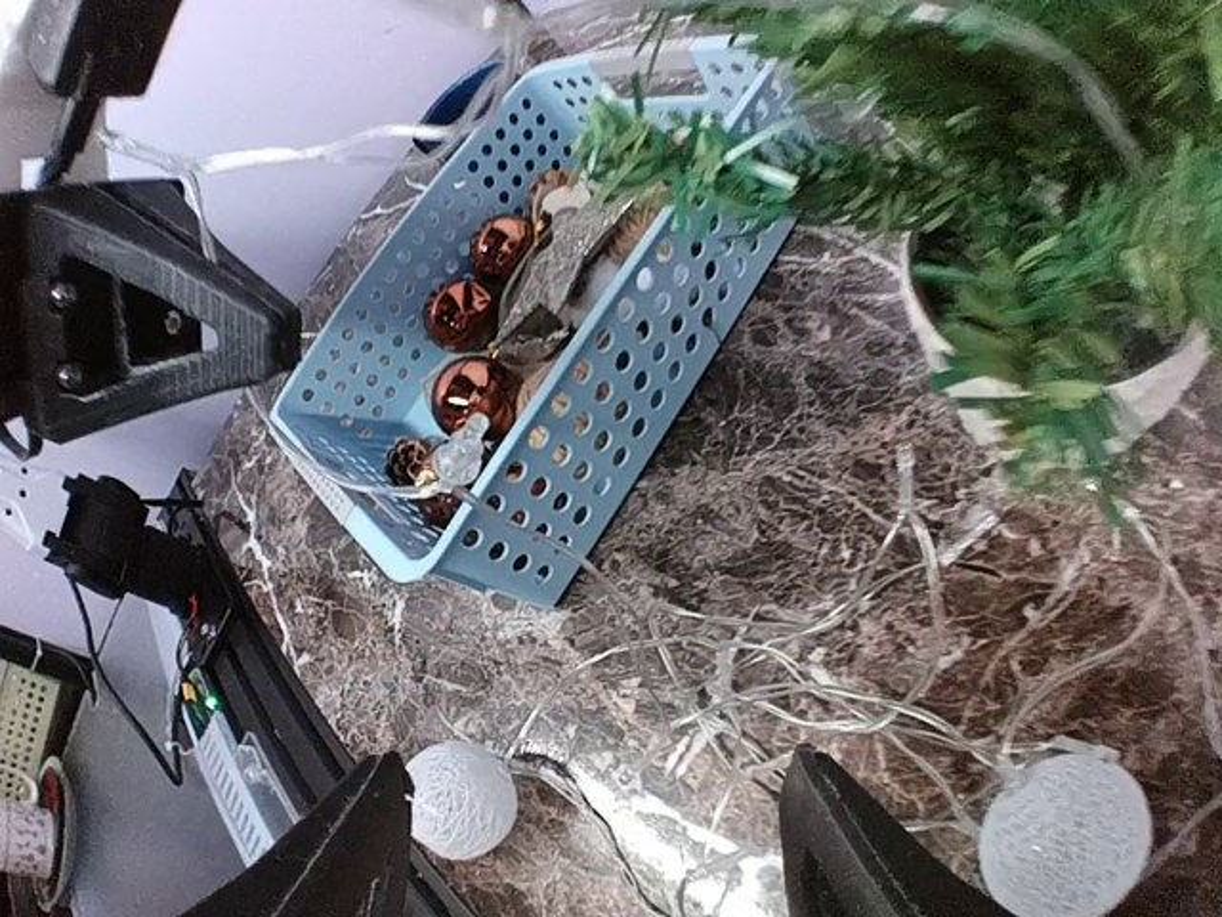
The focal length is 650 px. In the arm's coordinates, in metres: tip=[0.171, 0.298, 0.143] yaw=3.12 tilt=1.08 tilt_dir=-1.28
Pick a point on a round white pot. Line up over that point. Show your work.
Round white pot: at (1148, 396)
Where the gripper would land: (807, 794)
Gap right in the image ~ 0.134 m
Gap up in the image ~ 0.083 m
Image right, in the arm's axes = (cos(yaw), sin(yaw)) = (cos(3.12), sin(3.12)) = (-1.000, 0.022)
Image up, in the arm's axes = (-sin(yaw), cos(yaw)) = (-0.022, -1.000)
Move = gap right * image right + gap up * image up = 0.134 * (-1.000, 0.022) + 0.083 * (-0.022, -1.000) = (-0.136, -0.080) m
Target = tip + move = (0.171, 0.298) + (-0.136, -0.080) = (0.035, 0.218) m
Length of the move = sqrt((-0.136)**2 + (-0.080)**2) = 0.158 m
Lined up to begin with (within 0.02 m)? 0.158 >= 0.02, so no
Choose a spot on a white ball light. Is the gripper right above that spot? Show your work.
White ball light: at (1045, 874)
Where the gripper would land: (807, 794)
Gap right in the image ~ 0.077 m
Gap up in the image ~ -0.040 m
Image right, in the arm's axes = (cos(yaw), sin(yaw)) = (cos(3.12), sin(3.12)) = (-1.000, 0.022)
Image up, in the arm's axes = (-sin(yaw), cos(yaw)) = (-0.022, -1.000)
Move = gap right * image right + gap up * image up = 0.077 * (-1.000, 0.022) + (-0.040) * (-0.022, -1.000) = (-0.076, 0.042) m
Target = tip + move = (0.171, 0.298) + (-0.076, 0.042) = (0.095, 0.340) m
Length of the move = sqrt((-0.076)**2 + 0.042**2) = 0.087 m
Lined up (within 0.02 m)? 0.087 >= 0.02, so no
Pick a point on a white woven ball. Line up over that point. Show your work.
White woven ball: at (464, 801)
Where the gripper would land: (807, 794)
Gap right in the image ~ -0.124 m
Gap up in the image ~ 0.001 m
Image right, in the arm's axes = (cos(yaw), sin(yaw)) = (cos(3.12), sin(3.12)) = (-1.000, 0.022)
Image up, in the arm's axes = (-sin(yaw), cos(yaw)) = (-0.022, -1.000)
Move = gap right * image right + gap up * image up = -0.124 * (-1.000, 0.022) + 0.001 * (-0.022, -1.000) = (0.124, -0.004) m
Target = tip + move = (0.171, 0.298) + (0.124, -0.004) = (0.295, 0.294) m
Length of the move = sqrt(0.124**2 + (-0.004)**2) = 0.124 m
Lined up to begin with (within 0.02 m)? 0.124 >= 0.02, so no
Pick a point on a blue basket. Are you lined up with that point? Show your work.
Blue basket: at (608, 402)
Where the gripper would land: (807, 794)
Gap right in the image ~ -0.047 m
Gap up in the image ~ 0.149 m
Image right, in the arm's axes = (cos(yaw), sin(yaw)) = (cos(3.12), sin(3.12)) = (-1.000, 0.022)
Image up, in the arm's axes = (-sin(yaw), cos(yaw)) = (-0.022, -1.000)
Move = gap right * image right + gap up * image up = -0.047 * (-1.000, 0.022) + 0.149 * (-0.022, -1.000) = (0.044, -0.150) m
Target = tip + move = (0.171, 0.298) + (0.044, -0.150) = (0.215, 0.148) m
Length of the move = sqrt(0.044**2 + (-0.150)**2) = 0.156 m
Lined up (within 0.02 m)? 0.156 >= 0.02, so no
